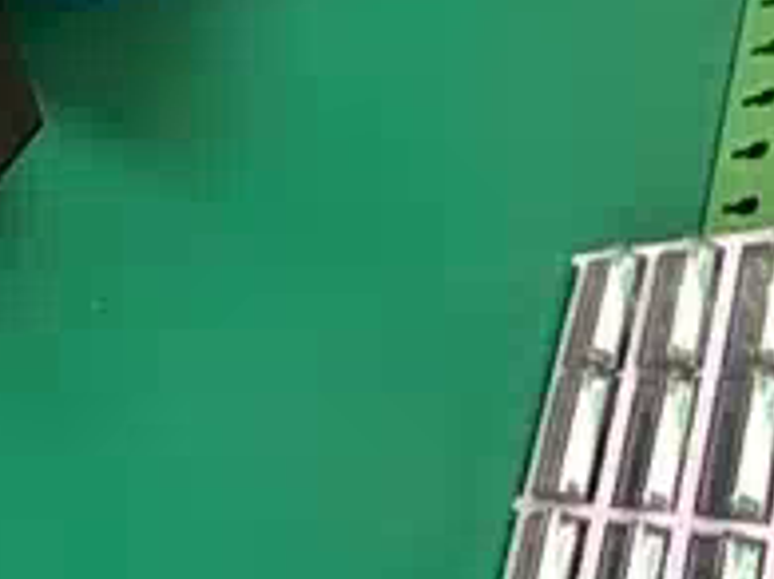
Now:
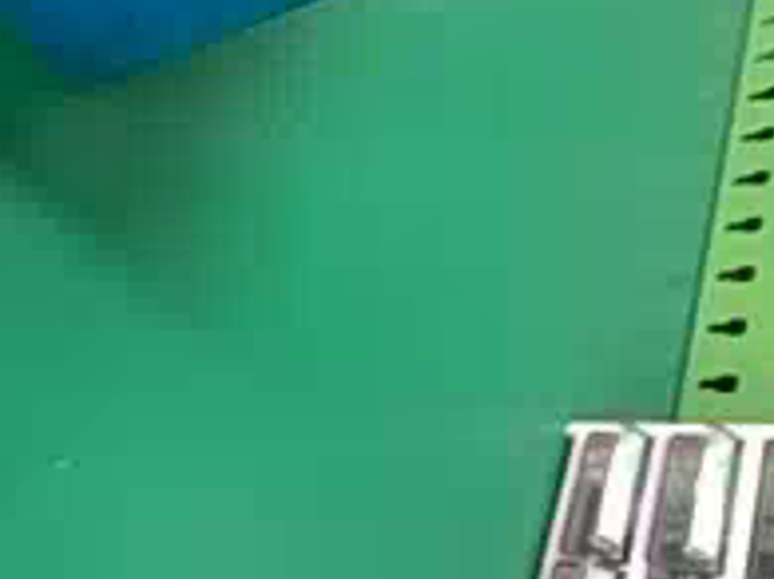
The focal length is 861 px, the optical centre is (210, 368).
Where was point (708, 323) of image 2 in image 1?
[731, 150]
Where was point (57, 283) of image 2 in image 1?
[76, 170]
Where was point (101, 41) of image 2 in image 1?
out of view
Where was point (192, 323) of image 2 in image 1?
[192, 192]
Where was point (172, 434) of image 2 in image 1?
[184, 281]
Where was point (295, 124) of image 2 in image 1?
[268, 15]
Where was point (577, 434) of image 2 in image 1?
[580, 263]
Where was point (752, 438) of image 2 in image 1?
[732, 246]
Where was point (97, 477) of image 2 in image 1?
[125, 317]
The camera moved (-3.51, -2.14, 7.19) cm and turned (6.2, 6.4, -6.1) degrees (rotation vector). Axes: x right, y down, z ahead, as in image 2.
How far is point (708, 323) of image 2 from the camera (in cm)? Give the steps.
Match in image 1: (731, 150)
Lens distortion: small
With the camera's turn undone = (731, 150) rotated by (-6.2, -6.4, 6.1) degrees = (614, 303)
Disparity in x = 614 - 708 = -94 px
Pixels from centre = 614 - 210 = 404 px
Depth = (focal length * move right - pixels from centre * move ahead) / disparity = (861 * (-3.51) - 404 * 7.19) / (-94) = (-3022.11 - 2904.76) / (-94) = -5926.87 / (-94) = 63.1 cm
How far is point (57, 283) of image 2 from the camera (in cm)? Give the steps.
Match in image 1: (76, 170)
Lens distortion: small
With the camera's turn undone = (76, 170) rotated by (-6.2, -6.4, 6.1) degrees = (-4, 245)
Disparity in x = -4 - 57 = -61 px
Pixels from centre = -4 - 210 = -214 px
Depth = (focal length * move right - pixels from centre * move ahead) / disparity = (861 * (-3.51) - (-214) * 7.19) / (-61) = (-3022.11 - (-1538.66)) / (-61) = -1483.45 / (-61) = 24.3 cm
